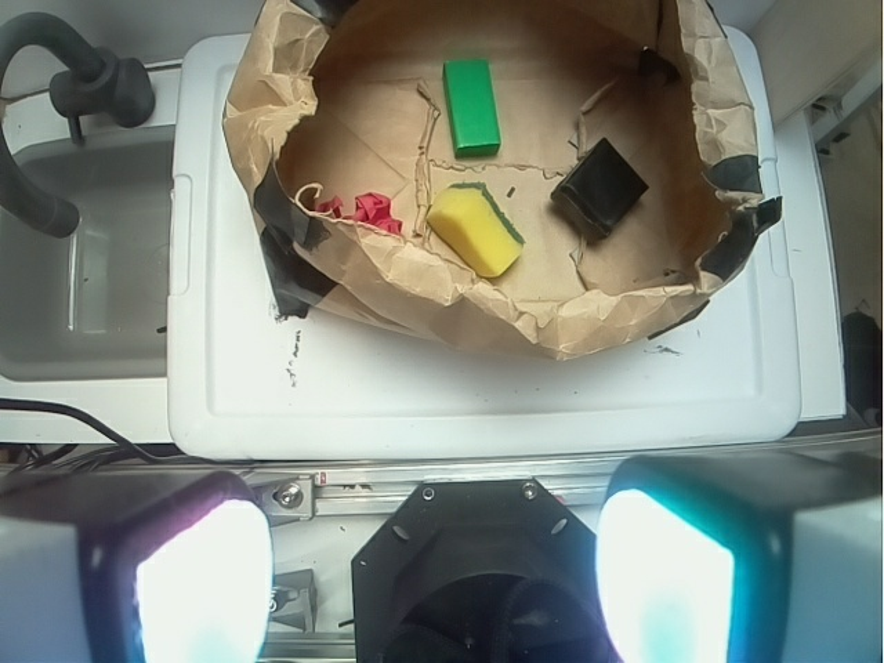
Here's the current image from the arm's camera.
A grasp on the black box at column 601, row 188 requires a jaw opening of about 5.0 cm.
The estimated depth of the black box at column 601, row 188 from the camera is 27.0 cm.
